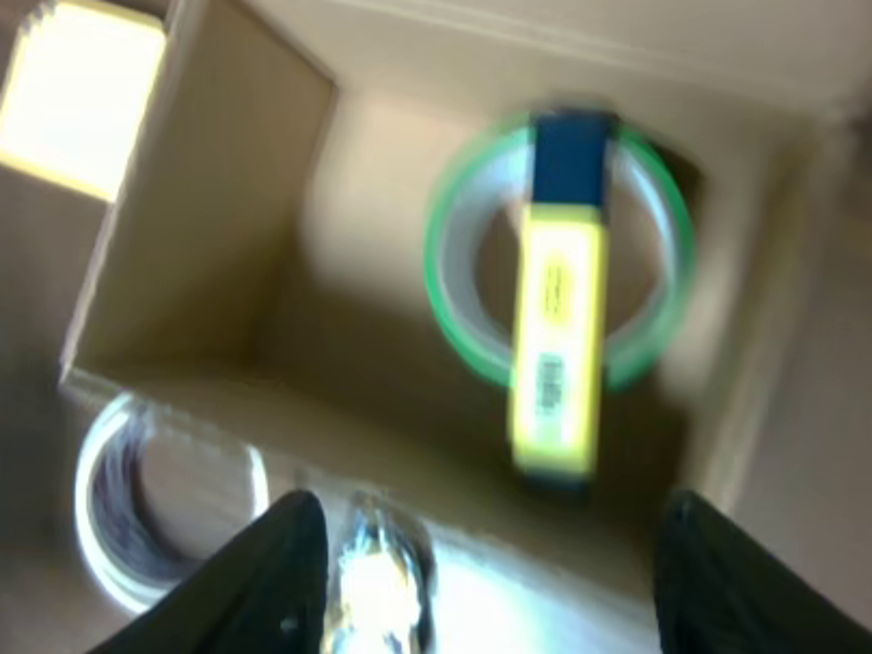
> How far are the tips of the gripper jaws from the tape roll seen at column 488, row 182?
157 millimeters.
